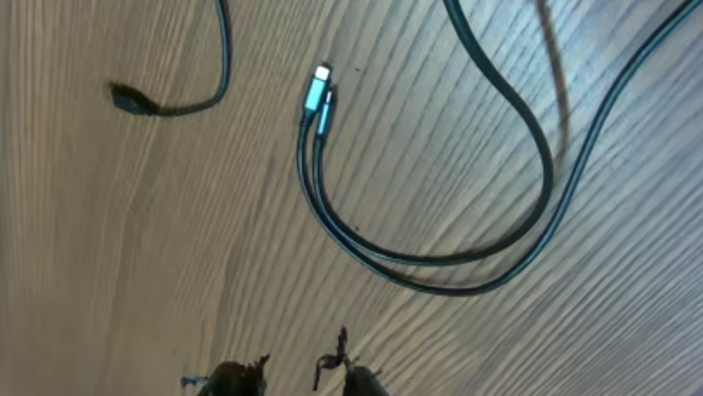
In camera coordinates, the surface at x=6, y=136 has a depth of 500 mm.
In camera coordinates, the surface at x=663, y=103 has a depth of 272 mm.
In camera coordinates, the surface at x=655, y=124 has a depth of 277 mm.
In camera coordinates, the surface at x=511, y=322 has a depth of 358 mm.
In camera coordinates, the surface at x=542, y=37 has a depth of 280 mm.
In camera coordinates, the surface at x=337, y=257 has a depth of 395 mm.
